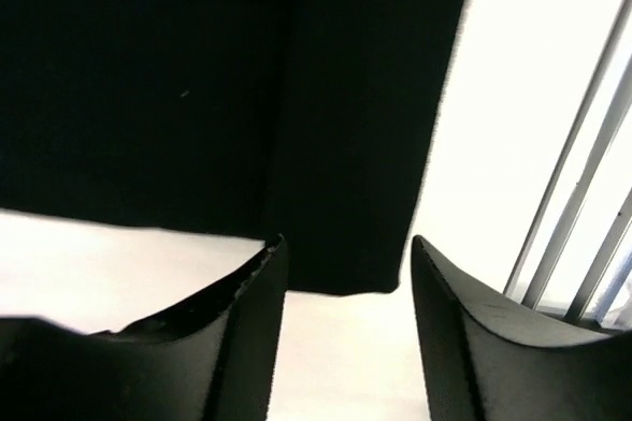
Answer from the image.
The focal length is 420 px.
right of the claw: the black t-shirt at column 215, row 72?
No
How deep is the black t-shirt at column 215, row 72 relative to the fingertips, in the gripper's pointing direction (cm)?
7.6
